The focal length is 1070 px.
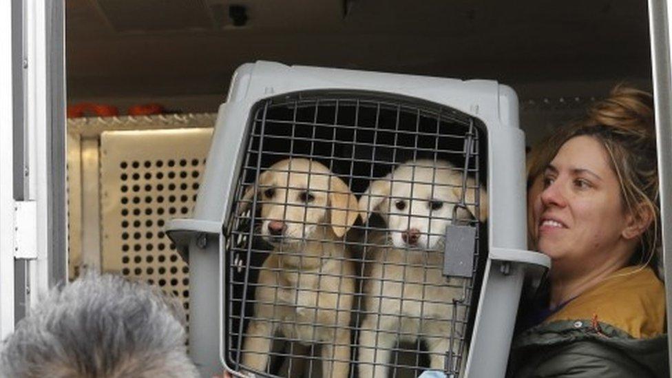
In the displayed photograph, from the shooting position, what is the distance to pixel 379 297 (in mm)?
1771

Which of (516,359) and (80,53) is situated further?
(80,53)

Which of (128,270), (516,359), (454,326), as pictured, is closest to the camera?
(454,326)

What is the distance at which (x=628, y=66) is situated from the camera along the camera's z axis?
2998 mm

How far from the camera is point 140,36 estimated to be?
282 centimetres

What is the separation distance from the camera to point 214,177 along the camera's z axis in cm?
169

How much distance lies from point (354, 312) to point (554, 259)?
46cm

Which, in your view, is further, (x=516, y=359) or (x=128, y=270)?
(x=128, y=270)

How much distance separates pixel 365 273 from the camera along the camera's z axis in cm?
199

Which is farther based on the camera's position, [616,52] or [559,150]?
[616,52]

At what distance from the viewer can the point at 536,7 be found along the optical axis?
264 cm

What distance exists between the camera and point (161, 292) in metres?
1.29

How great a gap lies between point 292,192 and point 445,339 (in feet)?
1.28

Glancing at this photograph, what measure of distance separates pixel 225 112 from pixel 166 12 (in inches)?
38.8

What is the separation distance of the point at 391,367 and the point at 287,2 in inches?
43.6

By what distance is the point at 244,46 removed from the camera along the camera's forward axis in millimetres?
2979

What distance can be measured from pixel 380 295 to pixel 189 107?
1.58 meters

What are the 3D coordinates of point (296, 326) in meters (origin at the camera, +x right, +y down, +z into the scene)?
(-0.07, 0.24, 1.88)

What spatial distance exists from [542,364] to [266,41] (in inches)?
53.3

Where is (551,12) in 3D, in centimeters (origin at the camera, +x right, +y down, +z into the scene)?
(54, -44, 269)

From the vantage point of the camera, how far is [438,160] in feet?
6.24

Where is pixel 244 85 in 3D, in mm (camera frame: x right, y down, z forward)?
(-150, -170, 1747)

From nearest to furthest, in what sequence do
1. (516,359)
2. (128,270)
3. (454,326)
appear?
(454,326)
(516,359)
(128,270)
